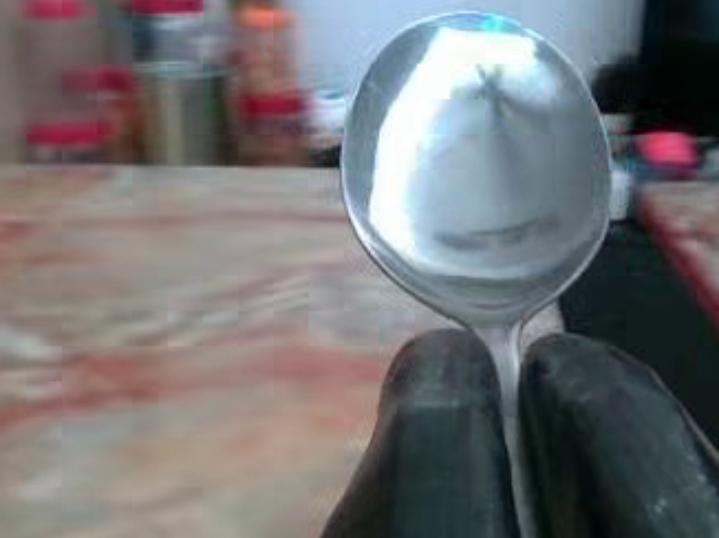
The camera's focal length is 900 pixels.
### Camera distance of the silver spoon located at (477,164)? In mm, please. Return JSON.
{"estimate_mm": 127}

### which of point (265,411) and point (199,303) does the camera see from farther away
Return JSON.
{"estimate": "point (199,303)"}

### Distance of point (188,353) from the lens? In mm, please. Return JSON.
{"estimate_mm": 478}

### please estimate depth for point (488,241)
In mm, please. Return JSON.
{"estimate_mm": 124}

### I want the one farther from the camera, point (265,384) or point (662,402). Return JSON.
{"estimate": "point (265,384)"}

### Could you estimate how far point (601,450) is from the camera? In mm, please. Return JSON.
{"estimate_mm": 69}

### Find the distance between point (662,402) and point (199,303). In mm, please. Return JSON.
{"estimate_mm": 487}

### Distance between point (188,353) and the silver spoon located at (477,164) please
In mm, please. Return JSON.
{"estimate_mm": 371}

